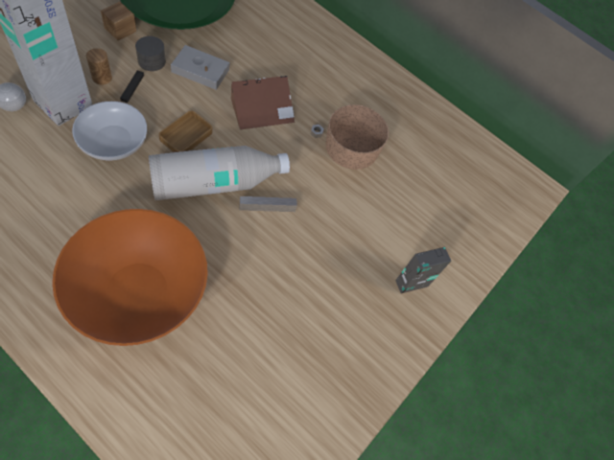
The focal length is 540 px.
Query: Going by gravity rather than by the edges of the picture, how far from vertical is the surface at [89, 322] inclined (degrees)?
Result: 38°
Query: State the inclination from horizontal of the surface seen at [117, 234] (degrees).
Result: 54°
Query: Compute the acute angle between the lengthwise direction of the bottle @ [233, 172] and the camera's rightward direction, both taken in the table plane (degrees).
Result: 14°
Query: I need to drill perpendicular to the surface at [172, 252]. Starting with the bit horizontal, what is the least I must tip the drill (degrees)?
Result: 46°
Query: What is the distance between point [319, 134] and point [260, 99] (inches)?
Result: 4 inches
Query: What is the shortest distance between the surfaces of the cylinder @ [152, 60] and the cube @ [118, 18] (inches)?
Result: 2 inches
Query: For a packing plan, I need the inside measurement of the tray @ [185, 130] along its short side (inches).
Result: 2 inches
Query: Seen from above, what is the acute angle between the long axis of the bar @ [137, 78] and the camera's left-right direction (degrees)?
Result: 74°
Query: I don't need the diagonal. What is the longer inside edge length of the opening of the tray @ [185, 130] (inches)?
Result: 3 inches
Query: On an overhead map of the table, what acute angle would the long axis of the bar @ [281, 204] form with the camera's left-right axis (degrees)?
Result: 3°
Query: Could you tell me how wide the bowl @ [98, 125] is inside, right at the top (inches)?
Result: 4 inches
